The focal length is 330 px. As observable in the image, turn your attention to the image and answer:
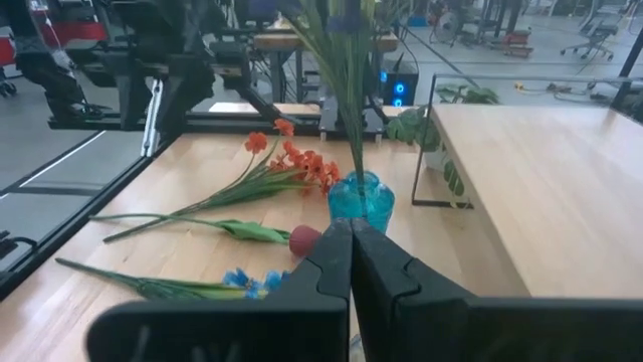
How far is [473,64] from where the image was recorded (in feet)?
11.753

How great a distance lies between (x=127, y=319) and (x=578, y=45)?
5019 millimetres

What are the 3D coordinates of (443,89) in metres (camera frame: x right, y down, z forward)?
(0.163, -0.117, 0.431)

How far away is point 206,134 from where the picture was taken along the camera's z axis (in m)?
0.663

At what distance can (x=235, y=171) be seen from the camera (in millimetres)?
535

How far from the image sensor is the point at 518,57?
3696 millimetres

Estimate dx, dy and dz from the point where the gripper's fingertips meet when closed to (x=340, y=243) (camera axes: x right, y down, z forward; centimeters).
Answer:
(-0.6, -0.2, -2.6)

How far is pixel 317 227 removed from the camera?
413 mm

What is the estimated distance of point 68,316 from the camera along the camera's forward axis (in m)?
0.306

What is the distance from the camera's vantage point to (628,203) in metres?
0.208

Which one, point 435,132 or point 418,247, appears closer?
point 418,247

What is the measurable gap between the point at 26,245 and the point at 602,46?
486.4 centimetres

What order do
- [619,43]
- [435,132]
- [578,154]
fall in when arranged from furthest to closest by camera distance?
[619,43]
[435,132]
[578,154]

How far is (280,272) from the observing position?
351mm

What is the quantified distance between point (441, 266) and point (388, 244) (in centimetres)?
30.7

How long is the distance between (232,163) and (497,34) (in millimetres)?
4589

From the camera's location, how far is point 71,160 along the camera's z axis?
7.245 feet

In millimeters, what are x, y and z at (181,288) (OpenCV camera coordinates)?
(-137, 107, 319)

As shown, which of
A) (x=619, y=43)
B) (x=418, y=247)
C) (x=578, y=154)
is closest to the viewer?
(x=578, y=154)

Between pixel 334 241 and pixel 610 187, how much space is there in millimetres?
243

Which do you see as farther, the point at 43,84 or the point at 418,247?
the point at 43,84

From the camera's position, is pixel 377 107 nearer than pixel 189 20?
No

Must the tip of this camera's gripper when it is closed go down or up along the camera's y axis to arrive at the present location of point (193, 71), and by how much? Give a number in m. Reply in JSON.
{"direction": "up", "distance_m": 0.128}

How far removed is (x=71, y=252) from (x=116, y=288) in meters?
0.095

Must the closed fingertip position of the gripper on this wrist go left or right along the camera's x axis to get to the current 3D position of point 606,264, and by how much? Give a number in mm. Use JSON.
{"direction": "right", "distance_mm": 133}

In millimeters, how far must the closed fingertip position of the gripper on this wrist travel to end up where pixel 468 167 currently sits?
179

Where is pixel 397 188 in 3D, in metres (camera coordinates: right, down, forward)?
(0.114, 0.015, 0.488)
